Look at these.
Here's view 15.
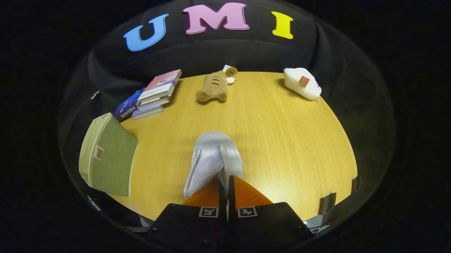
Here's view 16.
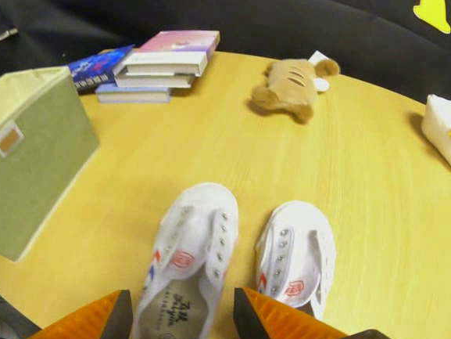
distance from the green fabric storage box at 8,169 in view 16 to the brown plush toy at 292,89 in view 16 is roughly 45.8 cm
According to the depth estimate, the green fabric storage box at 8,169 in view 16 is 22.5 cm from the camera.
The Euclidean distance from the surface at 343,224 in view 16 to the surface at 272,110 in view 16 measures 27.3 cm.
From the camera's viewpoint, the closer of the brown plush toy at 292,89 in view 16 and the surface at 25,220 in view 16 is the surface at 25,220 in view 16.
